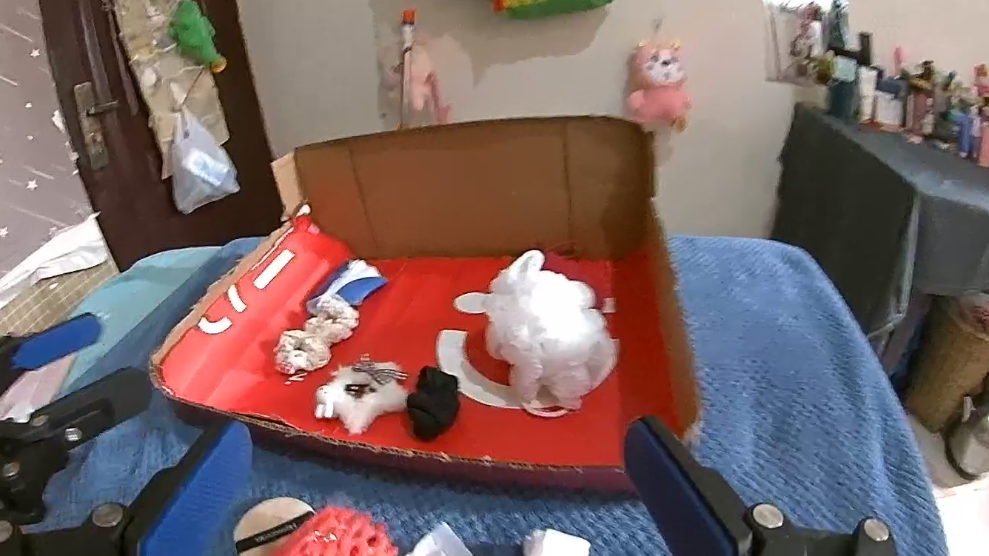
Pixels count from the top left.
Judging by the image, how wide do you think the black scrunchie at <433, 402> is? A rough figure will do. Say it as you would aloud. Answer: three centimetres
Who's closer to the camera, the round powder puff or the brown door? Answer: the round powder puff
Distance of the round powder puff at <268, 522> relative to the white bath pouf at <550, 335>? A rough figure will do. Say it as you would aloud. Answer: twenty centimetres
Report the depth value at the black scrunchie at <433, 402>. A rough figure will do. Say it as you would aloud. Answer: twenty-seven centimetres
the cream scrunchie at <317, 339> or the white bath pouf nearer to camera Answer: the white bath pouf
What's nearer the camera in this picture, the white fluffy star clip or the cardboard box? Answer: the white fluffy star clip
